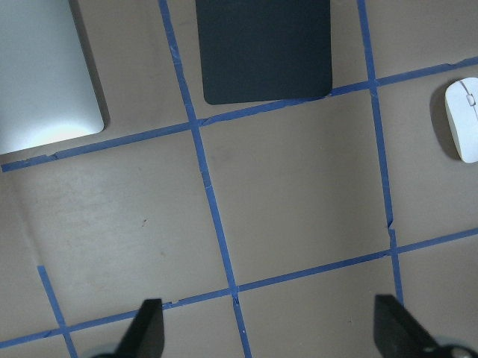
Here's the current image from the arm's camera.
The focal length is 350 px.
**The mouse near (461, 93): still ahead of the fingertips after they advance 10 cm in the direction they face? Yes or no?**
yes

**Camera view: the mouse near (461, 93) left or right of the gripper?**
right

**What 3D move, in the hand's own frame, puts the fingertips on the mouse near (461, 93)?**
27.2 cm to the right / 13.5 cm up / 30.3 cm forward

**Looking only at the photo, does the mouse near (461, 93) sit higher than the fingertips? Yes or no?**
yes

